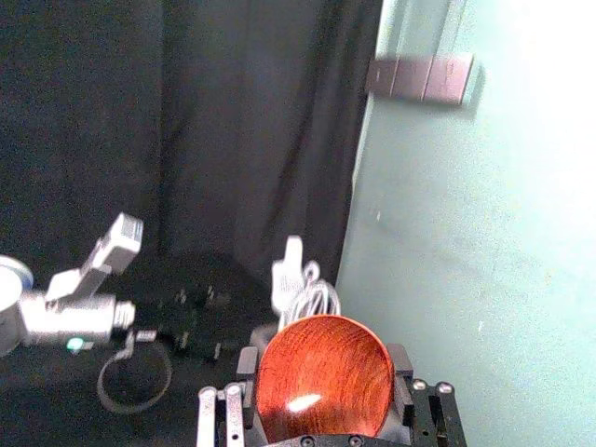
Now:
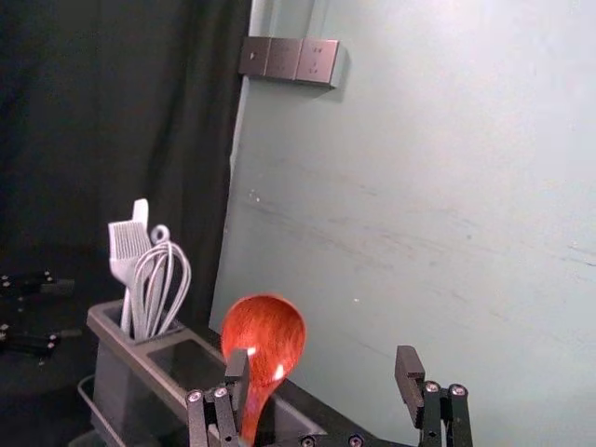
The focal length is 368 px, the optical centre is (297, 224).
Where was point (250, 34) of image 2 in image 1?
[377, 53]
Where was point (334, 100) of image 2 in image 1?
[465, 118]
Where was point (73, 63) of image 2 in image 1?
[222, 99]
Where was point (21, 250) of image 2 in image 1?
[178, 256]
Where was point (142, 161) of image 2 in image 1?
[274, 179]
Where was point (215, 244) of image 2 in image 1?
[335, 256]
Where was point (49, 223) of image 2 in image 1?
[198, 234]
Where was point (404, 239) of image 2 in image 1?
[543, 268]
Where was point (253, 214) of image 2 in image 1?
[374, 230]
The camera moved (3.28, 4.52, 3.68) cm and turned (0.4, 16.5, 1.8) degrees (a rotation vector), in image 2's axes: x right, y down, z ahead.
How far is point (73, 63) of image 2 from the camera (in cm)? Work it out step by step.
In image 1: (222, 99)
Lens distortion: small
With the camera's turn undone = (222, 99) rotated by (-0.4, -16.5, -1.8) degrees = (97, 93)
Parallax in y = 93 - 63 = 30 px
Pixels from centre = 93 - 224 = -131 px
Depth = (focal length * move down - pixels from centre * move ahead) / parallax = (368 * 4.52 - (-131) * 3.68) / 30 = (1663.36 - (-482.08)) / 30 = 2145.44 / 30 = 71.5 cm
